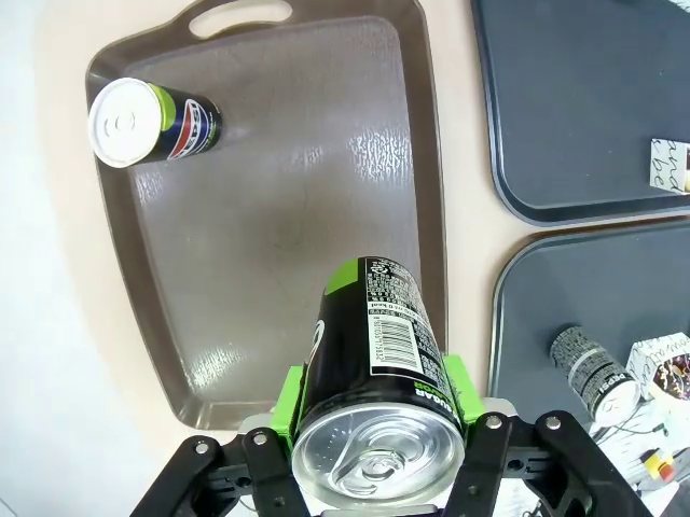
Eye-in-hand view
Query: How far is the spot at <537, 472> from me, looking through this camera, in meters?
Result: Roughly 0.092m.
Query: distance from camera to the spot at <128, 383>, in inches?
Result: Roughly 15.5in.
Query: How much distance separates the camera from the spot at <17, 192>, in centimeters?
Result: Roughly 31.3cm.
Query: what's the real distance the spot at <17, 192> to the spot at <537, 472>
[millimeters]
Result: Roughly 487mm.
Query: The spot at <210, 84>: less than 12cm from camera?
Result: No.
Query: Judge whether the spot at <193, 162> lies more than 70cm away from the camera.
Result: No.
